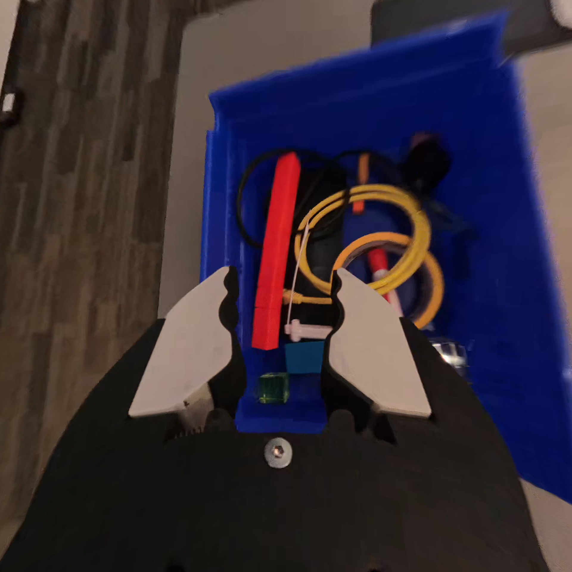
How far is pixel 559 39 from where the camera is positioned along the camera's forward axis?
23.0cm

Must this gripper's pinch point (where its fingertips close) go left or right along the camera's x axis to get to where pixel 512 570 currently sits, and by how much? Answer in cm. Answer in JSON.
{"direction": "right", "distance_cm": 3.6}

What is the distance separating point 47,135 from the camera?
1.622 metres

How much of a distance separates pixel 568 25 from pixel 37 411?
2.194 m

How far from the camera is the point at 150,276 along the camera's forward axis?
1.229 metres

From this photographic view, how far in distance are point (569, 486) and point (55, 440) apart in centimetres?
192.5

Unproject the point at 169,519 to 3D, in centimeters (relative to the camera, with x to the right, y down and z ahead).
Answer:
(-2.0, 4.0, 4.1)

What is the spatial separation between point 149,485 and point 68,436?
2.7cm

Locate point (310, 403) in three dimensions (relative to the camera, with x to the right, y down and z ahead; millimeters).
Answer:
(24, 116, 236)

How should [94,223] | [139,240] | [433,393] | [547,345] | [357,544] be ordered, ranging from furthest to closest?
[94,223] > [139,240] > [547,345] > [433,393] > [357,544]

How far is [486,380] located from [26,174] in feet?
8.291

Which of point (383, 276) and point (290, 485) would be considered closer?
point (290, 485)

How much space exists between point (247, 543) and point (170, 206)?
36.1 cm

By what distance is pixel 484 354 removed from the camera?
0.175 metres

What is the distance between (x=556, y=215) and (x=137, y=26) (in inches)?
93.16

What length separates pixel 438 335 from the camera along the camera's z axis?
22.3 cm

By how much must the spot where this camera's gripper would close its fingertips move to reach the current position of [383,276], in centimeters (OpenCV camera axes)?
(8.9, 0.0, 7.2)

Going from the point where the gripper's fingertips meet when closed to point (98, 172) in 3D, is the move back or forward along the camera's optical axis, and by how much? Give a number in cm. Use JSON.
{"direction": "forward", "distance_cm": 129.1}

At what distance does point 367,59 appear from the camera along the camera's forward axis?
0.174 m

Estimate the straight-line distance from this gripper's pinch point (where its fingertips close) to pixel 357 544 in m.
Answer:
0.117

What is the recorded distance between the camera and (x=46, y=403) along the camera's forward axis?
1.319 meters

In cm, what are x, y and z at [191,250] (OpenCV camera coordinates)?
(-12.2, -4.6, 31.0)

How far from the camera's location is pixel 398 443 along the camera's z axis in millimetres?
55

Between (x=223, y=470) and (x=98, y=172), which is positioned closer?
(x=223, y=470)

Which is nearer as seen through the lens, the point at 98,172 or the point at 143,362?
the point at 143,362

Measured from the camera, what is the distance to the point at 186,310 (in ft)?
0.308

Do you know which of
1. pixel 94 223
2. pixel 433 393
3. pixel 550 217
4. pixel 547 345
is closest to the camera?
pixel 433 393
